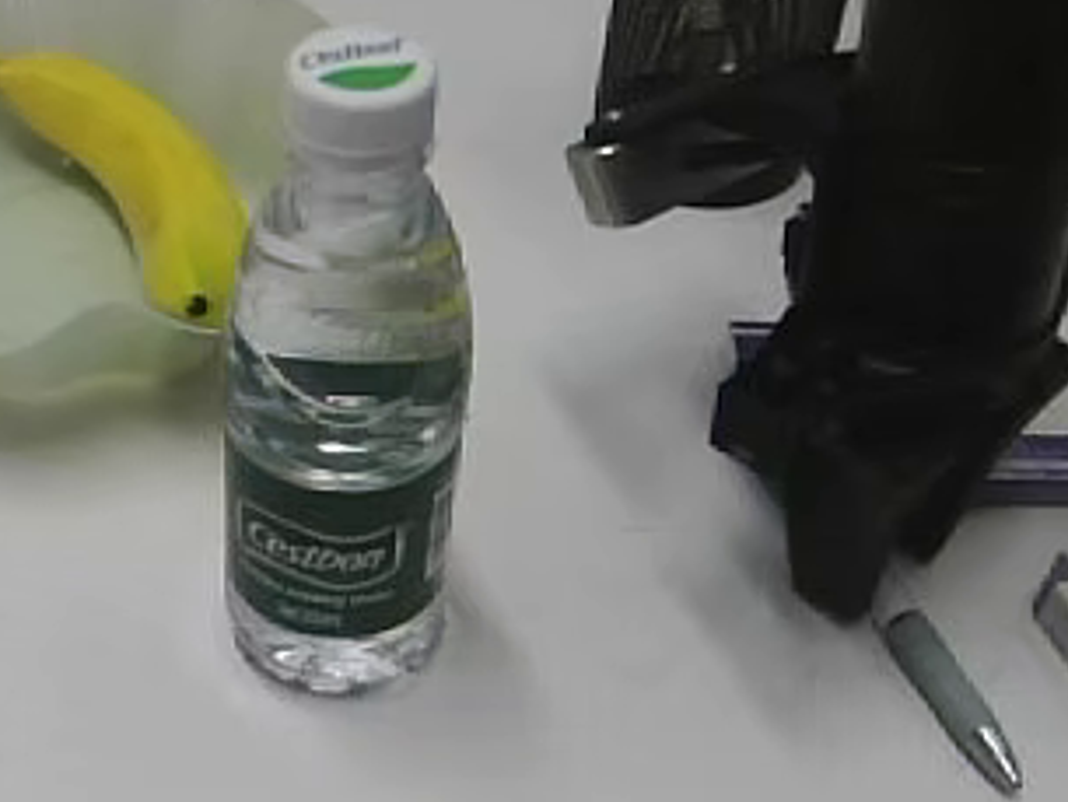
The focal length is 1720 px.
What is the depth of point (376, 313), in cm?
36.6
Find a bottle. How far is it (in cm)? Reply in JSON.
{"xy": [348, 358], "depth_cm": 37.1}
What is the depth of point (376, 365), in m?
0.37
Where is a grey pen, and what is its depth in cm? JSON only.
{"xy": [968, 723], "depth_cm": 44.5}
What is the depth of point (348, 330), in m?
0.37
